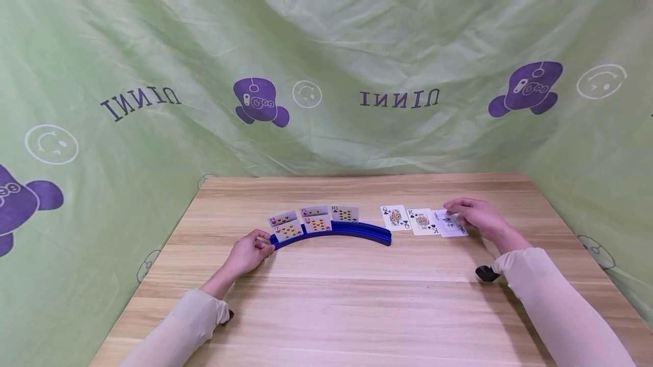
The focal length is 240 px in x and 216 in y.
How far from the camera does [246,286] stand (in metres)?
0.530

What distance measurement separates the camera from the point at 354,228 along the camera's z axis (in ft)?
1.915

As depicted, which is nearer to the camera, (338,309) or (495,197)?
(338,309)

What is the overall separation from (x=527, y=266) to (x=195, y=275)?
2.206 ft

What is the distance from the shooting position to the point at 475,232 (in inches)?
22.28

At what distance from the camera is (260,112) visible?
588 mm

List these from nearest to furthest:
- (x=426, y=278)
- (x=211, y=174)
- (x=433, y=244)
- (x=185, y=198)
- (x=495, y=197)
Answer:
(x=426, y=278), (x=433, y=244), (x=495, y=197), (x=185, y=198), (x=211, y=174)

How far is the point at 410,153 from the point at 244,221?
0.517 metres

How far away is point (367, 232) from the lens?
1.896 ft

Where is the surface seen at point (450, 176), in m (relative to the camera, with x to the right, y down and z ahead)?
(0.372, -0.025, 0.715)

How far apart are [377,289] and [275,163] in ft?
1.572

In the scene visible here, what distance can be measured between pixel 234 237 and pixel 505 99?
766 mm

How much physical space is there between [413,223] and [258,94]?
0.520m

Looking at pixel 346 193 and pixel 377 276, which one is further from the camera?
pixel 346 193

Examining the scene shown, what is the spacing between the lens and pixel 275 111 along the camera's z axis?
23.06 inches

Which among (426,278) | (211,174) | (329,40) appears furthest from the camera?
(211,174)

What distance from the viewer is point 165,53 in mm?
509

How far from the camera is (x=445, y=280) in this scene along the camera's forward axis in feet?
1.641

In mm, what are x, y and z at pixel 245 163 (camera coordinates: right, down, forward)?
(-257, -72, 748)

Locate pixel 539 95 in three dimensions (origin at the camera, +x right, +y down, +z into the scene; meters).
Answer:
(0.481, -0.223, 0.539)

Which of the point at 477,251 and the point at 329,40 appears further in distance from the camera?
the point at 477,251

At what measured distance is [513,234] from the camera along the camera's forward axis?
442 mm

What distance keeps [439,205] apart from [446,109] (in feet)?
0.896
